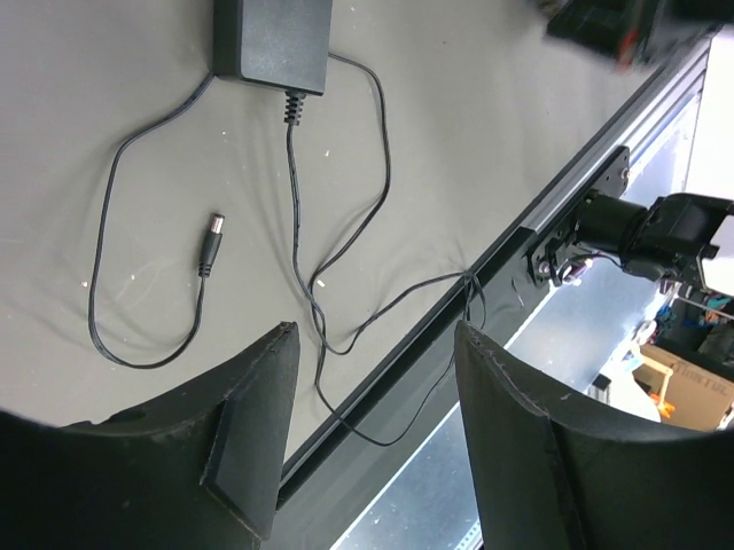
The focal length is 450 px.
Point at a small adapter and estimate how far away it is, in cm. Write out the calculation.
Pixel: (271, 42)
Edges: (213, 47), (327, 47)
Size in pixels = 327 - 213 = 114 px
Actual size ≈ 5.2 cm
Distance = focal length · actual size / size in pixels = 450 · 5.2 / 114 = 20.5 cm
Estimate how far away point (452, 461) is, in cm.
57.2
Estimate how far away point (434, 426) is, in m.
0.502
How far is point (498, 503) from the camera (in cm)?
9.5
